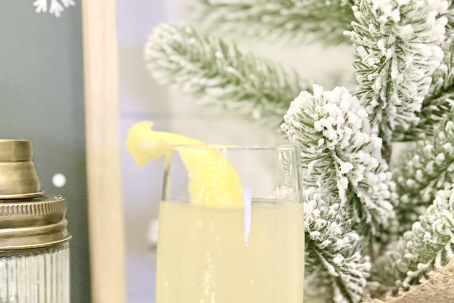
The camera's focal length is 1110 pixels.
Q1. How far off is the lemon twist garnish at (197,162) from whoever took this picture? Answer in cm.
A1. Around 41.7 cm.

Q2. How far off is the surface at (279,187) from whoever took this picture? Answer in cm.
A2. Around 42.6 cm.

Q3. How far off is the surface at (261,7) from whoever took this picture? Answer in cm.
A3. Around 56.5 cm.

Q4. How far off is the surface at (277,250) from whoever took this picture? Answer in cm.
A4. Around 42.2 cm.

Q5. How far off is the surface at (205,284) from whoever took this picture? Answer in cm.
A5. Around 42.1 cm.

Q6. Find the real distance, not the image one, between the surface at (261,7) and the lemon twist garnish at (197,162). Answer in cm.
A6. Around 18.1 cm.

